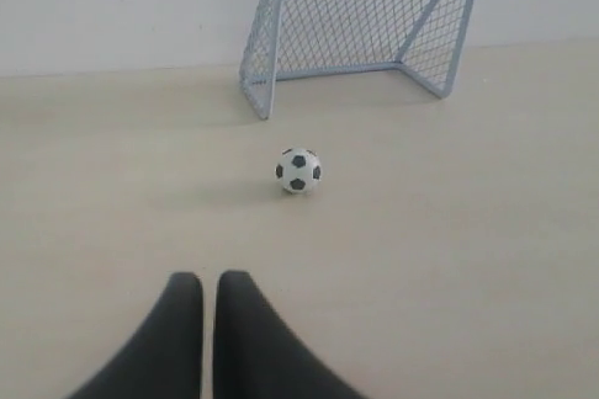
tool tip to the ball at (298, 170) (inches) = 14
